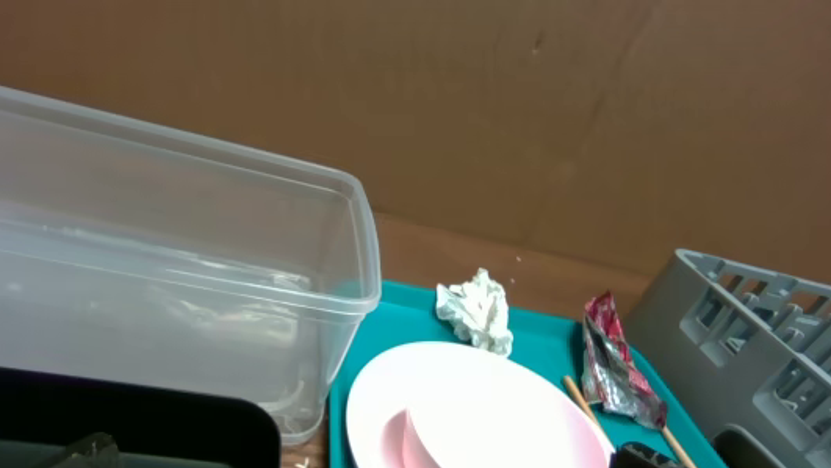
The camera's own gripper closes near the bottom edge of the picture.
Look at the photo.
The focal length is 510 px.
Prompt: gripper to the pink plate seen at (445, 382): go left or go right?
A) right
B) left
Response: A

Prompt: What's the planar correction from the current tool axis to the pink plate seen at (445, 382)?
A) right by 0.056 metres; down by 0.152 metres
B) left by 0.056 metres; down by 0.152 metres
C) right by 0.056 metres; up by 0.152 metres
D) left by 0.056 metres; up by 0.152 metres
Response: A

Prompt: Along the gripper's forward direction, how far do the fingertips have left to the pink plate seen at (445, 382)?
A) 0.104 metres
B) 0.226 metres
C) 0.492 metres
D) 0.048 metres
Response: B

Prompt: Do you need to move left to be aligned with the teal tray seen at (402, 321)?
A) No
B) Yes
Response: A

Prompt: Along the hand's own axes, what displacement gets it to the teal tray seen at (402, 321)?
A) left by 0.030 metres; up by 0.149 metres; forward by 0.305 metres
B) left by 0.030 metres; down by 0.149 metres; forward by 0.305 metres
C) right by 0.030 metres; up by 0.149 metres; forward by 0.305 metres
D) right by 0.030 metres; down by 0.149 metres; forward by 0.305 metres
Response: D

